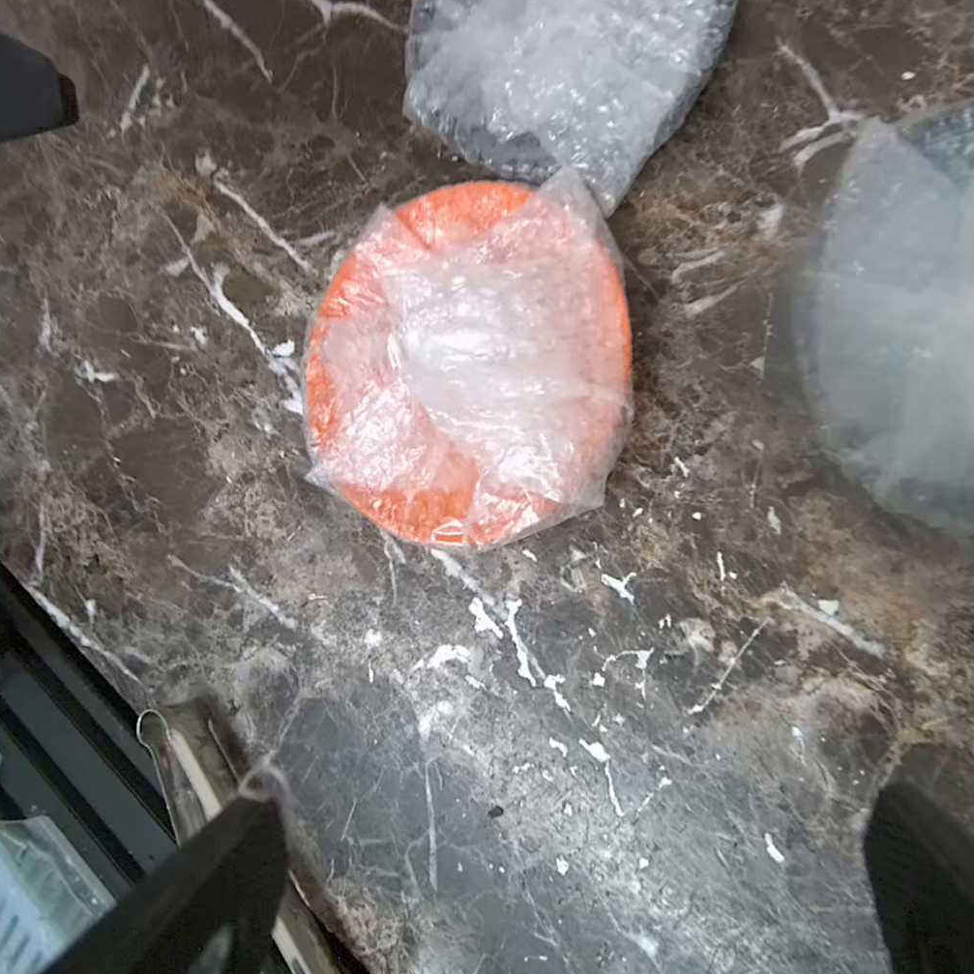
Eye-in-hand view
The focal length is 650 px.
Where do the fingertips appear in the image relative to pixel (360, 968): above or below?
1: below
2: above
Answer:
2
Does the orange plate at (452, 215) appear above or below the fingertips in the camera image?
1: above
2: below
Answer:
1
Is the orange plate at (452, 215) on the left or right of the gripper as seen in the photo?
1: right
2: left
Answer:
2
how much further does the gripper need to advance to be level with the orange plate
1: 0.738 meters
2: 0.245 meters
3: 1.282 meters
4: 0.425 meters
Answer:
2
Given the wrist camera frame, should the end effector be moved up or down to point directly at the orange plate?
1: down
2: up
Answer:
2
